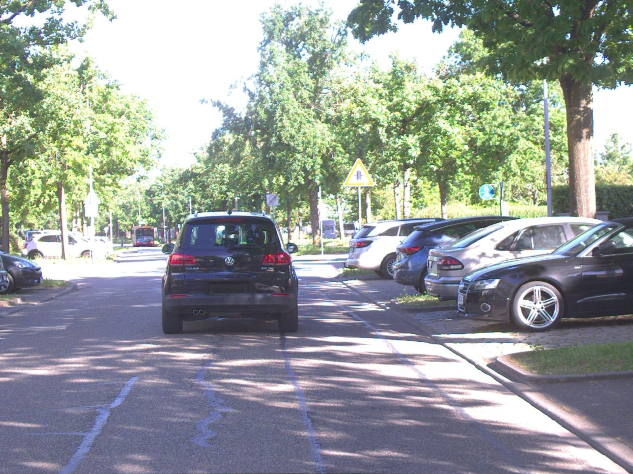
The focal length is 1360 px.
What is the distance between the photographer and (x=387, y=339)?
17313mm

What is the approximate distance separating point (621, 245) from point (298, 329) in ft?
14.1

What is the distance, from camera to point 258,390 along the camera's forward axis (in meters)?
12.2

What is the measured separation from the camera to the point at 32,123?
36.4 m

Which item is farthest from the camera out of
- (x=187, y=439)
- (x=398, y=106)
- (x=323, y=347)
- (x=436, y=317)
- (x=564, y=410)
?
(x=398, y=106)

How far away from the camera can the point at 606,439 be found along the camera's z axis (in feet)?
30.5

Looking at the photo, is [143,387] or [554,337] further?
[554,337]

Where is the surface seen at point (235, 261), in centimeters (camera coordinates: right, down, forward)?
(-103, 31, 1729)

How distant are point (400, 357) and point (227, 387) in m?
3.17

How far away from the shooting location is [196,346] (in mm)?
16584

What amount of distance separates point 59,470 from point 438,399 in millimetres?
4178

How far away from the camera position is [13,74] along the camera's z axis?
3381cm

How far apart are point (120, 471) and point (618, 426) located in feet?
12.3

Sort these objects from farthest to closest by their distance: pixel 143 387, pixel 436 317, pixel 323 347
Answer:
pixel 436 317 → pixel 323 347 → pixel 143 387

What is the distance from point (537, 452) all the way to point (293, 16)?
5630cm

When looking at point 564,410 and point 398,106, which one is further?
point 398,106

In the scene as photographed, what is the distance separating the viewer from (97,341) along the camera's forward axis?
58.6ft

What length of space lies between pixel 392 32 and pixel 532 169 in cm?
3163

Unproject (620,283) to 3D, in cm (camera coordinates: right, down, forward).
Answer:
(381, 58, 1704)

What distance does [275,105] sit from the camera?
6327cm

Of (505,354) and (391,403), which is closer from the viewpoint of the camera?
(391,403)

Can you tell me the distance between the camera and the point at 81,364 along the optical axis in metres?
15.0

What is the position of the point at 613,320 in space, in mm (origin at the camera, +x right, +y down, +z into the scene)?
(4016, 1122, 18450)
